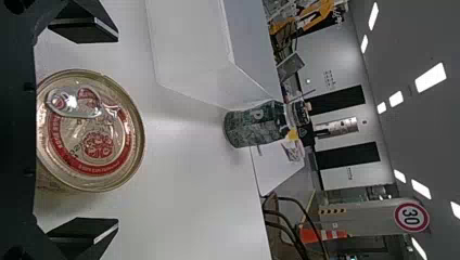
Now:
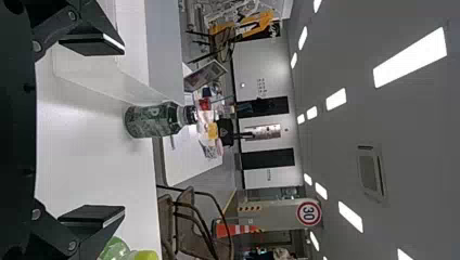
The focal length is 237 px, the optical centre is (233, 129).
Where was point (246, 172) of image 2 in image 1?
[323, 172]
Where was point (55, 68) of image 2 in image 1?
[158, 76]
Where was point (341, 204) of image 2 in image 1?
[454, 204]
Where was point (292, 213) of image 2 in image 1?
[388, 217]
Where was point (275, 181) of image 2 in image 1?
[357, 180]
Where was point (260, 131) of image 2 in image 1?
[334, 127]
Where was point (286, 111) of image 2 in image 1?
[362, 101]
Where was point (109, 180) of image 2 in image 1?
[219, 201]
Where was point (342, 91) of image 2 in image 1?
[438, 67]
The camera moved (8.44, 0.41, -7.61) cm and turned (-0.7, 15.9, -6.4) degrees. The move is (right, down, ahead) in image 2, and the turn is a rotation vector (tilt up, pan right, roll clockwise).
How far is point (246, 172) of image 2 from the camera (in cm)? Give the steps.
In image 1: (323, 172)
Lens distortion: small
With the camera's turn undone = (323, 172) rotated by (0.7, -15.9, 6.4) degrees = (249, 172)
Parallax in x = 249 - 246 = 3 px, too small to triangulate
Depth: about 729.2 cm
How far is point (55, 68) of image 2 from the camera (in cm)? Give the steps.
In image 1: (158, 76)
Lens distortion: small
With the camera's turn undone = (158, 76) rotated by (0.7, -15.9, 6.4) degrees = (84, 52)
Parallax in x = 84 - 55 = 29 px
Pixels from centre = 84 - 233 = -149 px
Depth = (focal length * move right - pixels from centre * move ahead) / parallax = (237 * 8.44 - (-149) * (-7.61)) / 29 = (2000.28 - 1133.89) / 29 = 866.39 / 29 = 29.9 cm
